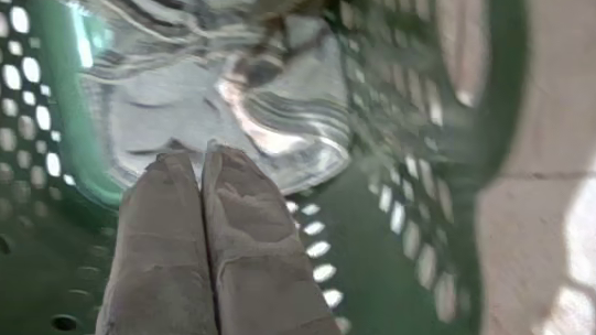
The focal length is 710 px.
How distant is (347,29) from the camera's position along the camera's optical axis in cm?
50.4

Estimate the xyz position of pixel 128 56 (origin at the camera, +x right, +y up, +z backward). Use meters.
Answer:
(-0.126, 0.083, -0.518)

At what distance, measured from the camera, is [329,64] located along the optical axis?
53.4 cm

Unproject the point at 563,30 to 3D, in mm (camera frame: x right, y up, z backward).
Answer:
(178, 95, -549)

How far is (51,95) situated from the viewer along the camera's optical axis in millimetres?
516

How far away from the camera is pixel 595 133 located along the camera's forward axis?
0.569 metres

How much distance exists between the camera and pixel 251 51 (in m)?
0.521

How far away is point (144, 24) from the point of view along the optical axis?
1.639 feet

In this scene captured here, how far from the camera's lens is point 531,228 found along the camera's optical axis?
587 millimetres

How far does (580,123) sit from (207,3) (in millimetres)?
282

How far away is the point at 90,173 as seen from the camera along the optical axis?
0.547m

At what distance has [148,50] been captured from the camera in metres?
0.516

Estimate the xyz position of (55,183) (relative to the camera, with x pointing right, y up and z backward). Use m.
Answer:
(-0.185, -0.011, -0.520)

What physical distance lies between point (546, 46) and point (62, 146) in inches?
14.10
